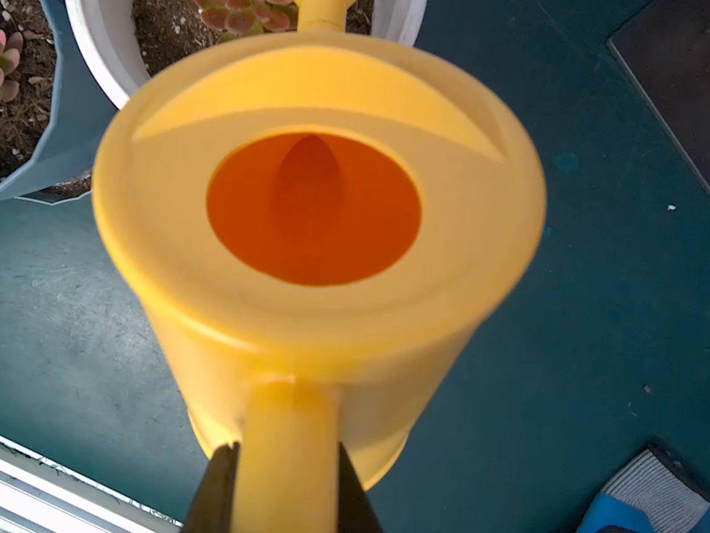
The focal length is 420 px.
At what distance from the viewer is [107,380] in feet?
1.091

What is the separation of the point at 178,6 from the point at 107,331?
0.248m

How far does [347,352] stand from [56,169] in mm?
249

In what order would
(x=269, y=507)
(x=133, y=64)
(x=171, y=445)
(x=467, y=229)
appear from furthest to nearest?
(x=171, y=445) > (x=133, y=64) > (x=467, y=229) > (x=269, y=507)

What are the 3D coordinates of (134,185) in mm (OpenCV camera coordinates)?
(-41, -14, 70)

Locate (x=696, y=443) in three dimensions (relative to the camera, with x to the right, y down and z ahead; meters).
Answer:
(0.286, 0.141, 0.453)

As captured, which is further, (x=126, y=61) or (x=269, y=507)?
(x=126, y=61)

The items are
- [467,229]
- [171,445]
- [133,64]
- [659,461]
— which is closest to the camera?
[467,229]

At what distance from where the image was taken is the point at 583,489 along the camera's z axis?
438 millimetres

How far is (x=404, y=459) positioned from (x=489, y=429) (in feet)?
0.253

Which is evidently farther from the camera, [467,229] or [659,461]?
[659,461]

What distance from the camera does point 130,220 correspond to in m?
0.066

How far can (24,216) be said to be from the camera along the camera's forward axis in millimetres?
297

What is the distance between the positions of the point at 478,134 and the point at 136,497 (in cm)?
40.6

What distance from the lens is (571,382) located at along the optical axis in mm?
419

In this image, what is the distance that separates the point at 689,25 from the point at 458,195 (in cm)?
42.1

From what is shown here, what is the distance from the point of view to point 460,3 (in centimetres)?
34.8

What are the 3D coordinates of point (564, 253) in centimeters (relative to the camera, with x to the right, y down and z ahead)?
(16.7, -1.2, 39.9)

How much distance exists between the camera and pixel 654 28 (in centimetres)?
38.2

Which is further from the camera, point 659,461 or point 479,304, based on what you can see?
point 659,461

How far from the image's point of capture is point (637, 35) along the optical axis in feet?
1.246

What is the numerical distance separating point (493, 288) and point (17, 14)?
0.294 m

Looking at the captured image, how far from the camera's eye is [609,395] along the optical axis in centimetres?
42.9
